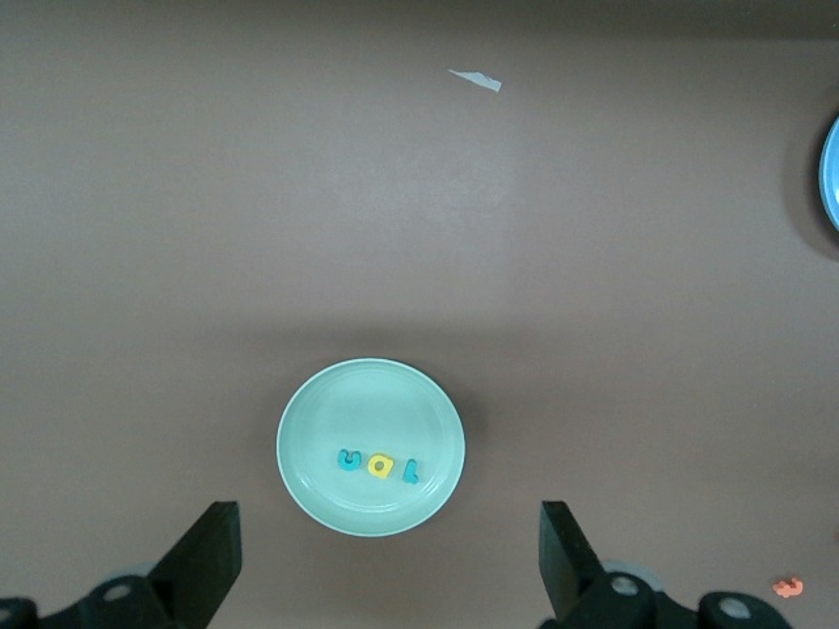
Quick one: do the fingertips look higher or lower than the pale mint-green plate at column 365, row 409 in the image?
Lower
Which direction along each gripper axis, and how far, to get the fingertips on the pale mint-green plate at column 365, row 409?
Left by 5.4 centimetres / down by 6.8 centimetres / forward by 38.1 centimetres
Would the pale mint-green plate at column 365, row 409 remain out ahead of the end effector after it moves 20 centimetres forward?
Yes
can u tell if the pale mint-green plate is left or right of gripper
left
